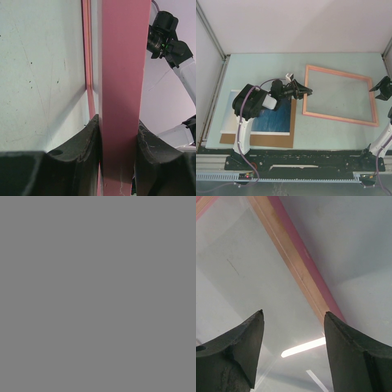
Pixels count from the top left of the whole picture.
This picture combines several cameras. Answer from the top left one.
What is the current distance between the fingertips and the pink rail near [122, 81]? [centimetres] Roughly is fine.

The gap is 7 centimetres.

